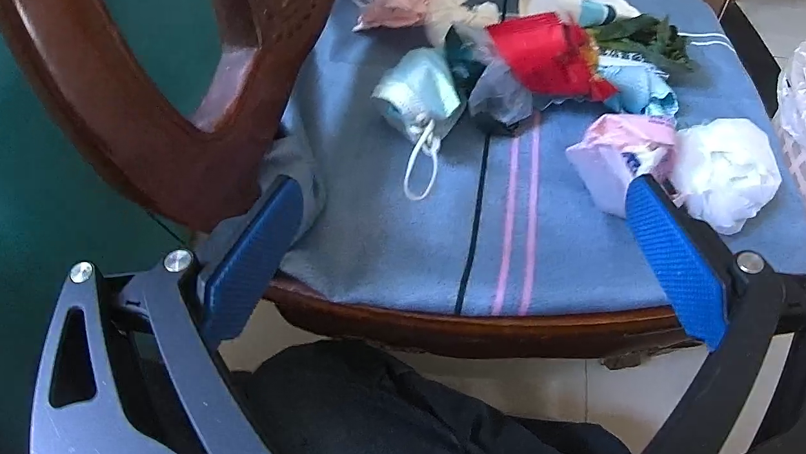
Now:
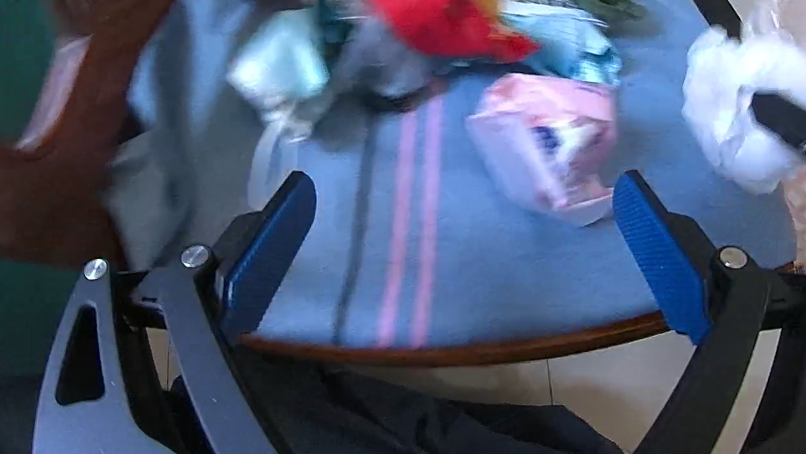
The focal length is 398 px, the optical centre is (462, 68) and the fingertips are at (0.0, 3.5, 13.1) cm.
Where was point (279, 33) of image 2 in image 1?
[421, 66]
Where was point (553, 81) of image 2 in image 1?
[633, 117]
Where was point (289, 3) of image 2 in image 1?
[421, 42]
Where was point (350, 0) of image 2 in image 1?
[478, 44]
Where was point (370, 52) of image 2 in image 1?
[494, 87]
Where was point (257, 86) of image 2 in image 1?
[404, 106]
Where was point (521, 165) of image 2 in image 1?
[614, 182]
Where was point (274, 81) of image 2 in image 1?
[419, 103]
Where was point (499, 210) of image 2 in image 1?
[585, 215]
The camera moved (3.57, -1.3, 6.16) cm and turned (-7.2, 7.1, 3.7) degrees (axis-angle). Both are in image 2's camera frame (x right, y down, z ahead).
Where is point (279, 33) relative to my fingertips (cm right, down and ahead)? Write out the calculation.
Same point in image 1: (421, 66)
Lens distortion: too large to triangulate
Estimated depth ≈ 19.3 cm
Right of the camera ≈ -9.6 cm
Down from the camera ≈ -1.8 cm
From the fingertips = (right, down, depth) - fingertips = (-9.6, -1.8, 19.3) - (0.0, 3.5, 13.1) = (-9.6, -5.3, 6.2) cm
Between the fingers? no
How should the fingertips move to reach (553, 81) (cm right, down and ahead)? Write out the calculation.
Same point in image 1: (633, 117)
Lens distortion: too large to triangulate
Estimated depth ≈ 17.6 cm
Right of the camera = (x - centre x) × depth / focal length = (553 - 462) × 17.6 / 398 = 4.0 cm
Down from the camera = (y - centre y) × depth / focal length = (81 - 68) × 17.6 / 398 = 0.6 cm
From the fingertips = (right, down, depth) - fingertips = (4.0, 0.6, 17.6) - (0.0, 3.5, 13.1) = (4.0, -2.9, 4.5) cm
Between the fingers? no
